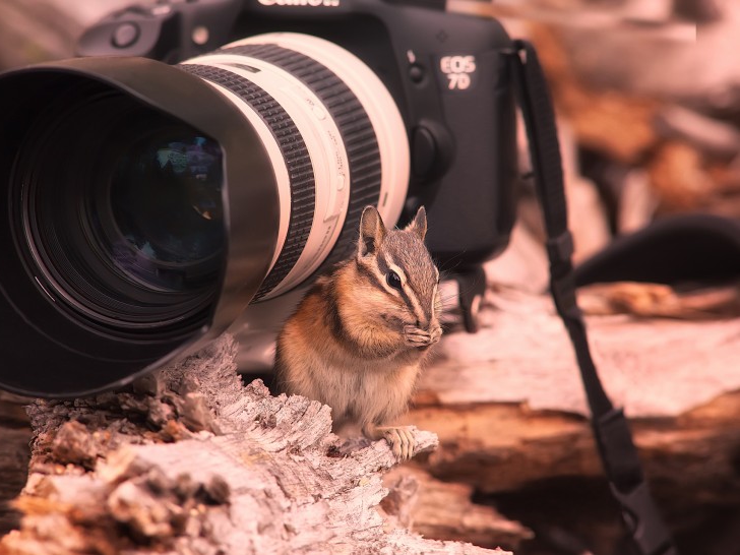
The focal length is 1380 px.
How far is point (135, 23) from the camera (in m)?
0.538
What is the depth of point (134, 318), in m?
0.411
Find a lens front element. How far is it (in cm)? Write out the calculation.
Position in the image: (121, 211)
Edges: (64, 94), (176, 321)
Size in the image = sqrt((176 - 64)**2 + (321 - 94)**2) = 253 px
Real size ~ 7.7 cm
Distance from the camera = focal length * real size / size in the image = 1380 * 7.7 / 253 = 42.0 cm
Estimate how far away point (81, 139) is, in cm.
41.8
